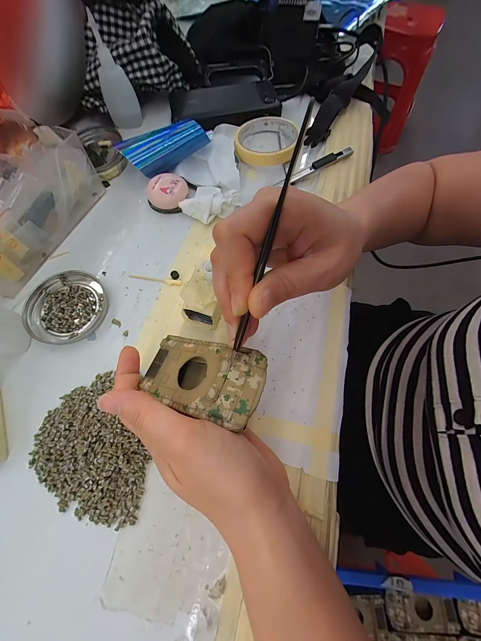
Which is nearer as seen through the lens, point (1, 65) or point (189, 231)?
point (189, 231)

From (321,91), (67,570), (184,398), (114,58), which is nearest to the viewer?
(184,398)

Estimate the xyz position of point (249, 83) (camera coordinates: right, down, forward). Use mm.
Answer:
(15, -374, 405)

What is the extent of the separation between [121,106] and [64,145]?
16.1 cm

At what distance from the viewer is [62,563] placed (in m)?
0.19

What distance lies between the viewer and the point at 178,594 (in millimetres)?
182

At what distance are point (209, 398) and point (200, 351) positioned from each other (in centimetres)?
3.9

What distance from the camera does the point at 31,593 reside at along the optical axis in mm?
184

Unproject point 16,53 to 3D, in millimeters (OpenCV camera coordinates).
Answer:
(-291, -348, 334)

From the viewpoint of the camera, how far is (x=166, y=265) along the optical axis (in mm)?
289

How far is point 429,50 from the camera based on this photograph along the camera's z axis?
1.21 m

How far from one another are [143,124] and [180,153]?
0.462ft

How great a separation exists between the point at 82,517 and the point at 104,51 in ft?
1.63

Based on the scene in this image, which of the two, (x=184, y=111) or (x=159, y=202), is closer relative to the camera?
(x=159, y=202)

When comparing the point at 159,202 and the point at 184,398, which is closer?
the point at 184,398

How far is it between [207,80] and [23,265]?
391mm

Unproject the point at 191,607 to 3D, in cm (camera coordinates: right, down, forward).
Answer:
(-3.5, 20.2, 18.0)

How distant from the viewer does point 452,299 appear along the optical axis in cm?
43.7

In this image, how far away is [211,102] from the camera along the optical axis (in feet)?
1.19

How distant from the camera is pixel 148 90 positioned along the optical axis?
15.35 inches

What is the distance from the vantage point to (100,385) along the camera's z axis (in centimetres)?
23.4

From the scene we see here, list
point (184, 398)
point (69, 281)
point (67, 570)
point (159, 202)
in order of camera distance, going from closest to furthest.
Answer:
point (184, 398), point (67, 570), point (69, 281), point (159, 202)

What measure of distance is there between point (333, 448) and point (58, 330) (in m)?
0.28
